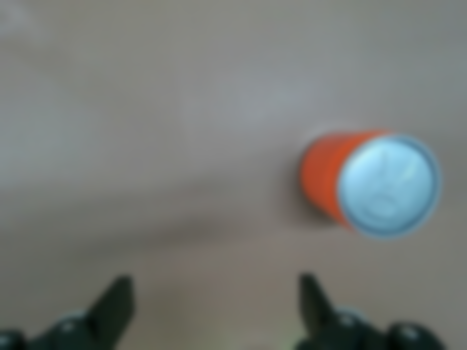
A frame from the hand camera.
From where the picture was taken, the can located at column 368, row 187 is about 44 centimeters away.
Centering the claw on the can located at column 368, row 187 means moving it 22 centimeters right and 1 centimeter up.
